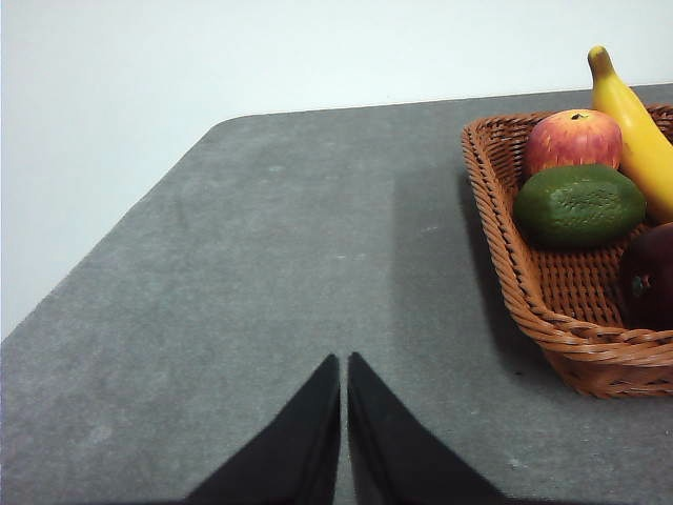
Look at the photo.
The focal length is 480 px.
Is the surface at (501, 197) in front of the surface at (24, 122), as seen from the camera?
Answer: yep
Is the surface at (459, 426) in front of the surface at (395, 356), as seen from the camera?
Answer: yep
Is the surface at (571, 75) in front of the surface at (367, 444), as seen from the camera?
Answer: nope
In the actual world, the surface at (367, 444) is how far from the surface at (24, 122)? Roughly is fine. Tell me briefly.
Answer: Roughly 0.91 meters.
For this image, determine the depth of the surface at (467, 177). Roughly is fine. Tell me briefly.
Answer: Around 0.52 meters.
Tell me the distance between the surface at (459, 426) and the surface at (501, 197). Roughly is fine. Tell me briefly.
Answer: About 0.17 meters, straight-line.
